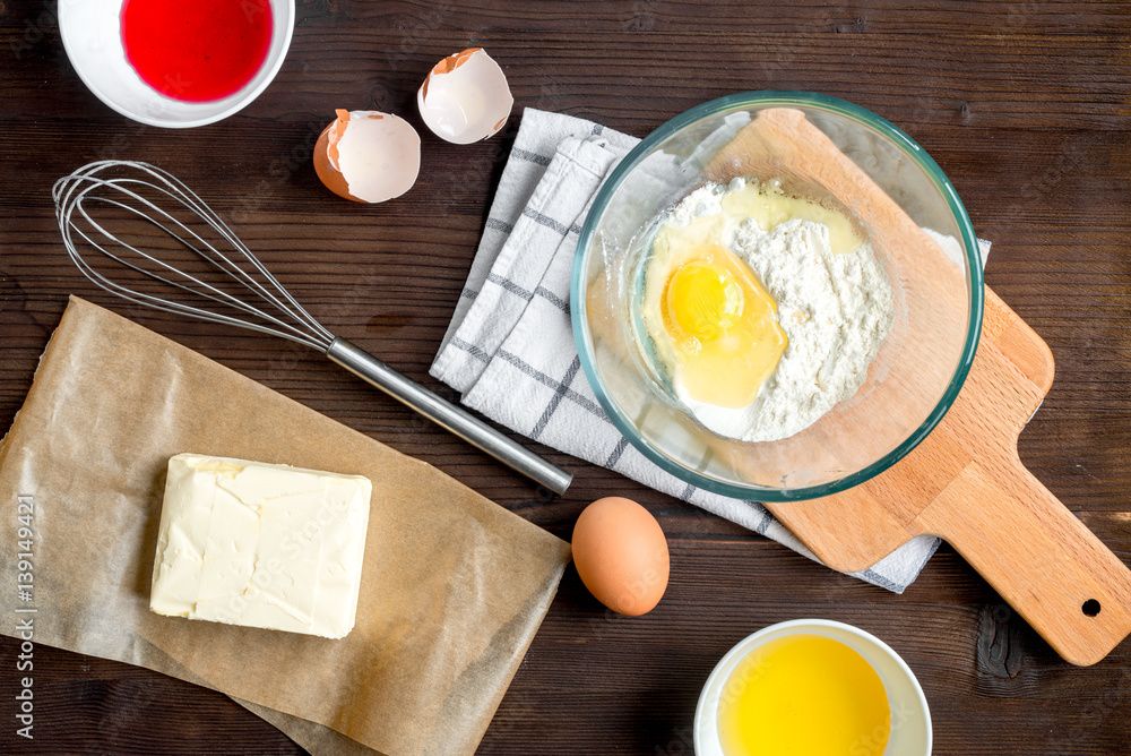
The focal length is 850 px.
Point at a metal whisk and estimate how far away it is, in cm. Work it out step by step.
Pixel: (236, 265)
Edges: (55, 183), (562, 487)
Size in the image = sqrt((562 - 55)^2 + (487 - 183)^2) = 591 px
True size: about 29.2 cm
Depth = focal length * true size / size in the image = 850 * 29.2 / 591 = 42.0 cm
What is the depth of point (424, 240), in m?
0.42
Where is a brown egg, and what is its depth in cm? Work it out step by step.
Pixel: (621, 555)
Edges: (599, 499), (642, 613)
Size in the image = sqrt((642 - 599)^2 + (613 - 499)^2) = 122 px
True size: about 5.6 cm
Depth = focal length * true size / size in the image = 850 * 5.6 / 122 = 39.0 cm
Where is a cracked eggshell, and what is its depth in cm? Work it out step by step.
Pixel: (368, 156)
Edges: (314, 154), (420, 157)
Size in the image = sqrt((420 - 314)^2 + (157 - 154)^2) = 106 px
True size: about 5.1 cm
Depth = focal length * true size / size in the image = 850 * 5.1 / 106 = 40.9 cm
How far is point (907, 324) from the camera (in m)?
0.39
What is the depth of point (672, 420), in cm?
39.1
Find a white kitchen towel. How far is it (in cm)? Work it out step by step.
Pixel: (540, 335)
Edges: (490, 213), (888, 589)
Size in the image = sqrt((888 - 490)^2 + (589 - 213)^2) = 548 px
True size: about 26.6 cm
Depth = focal length * true size / size in the image = 850 * 26.6 / 548 = 41.3 cm
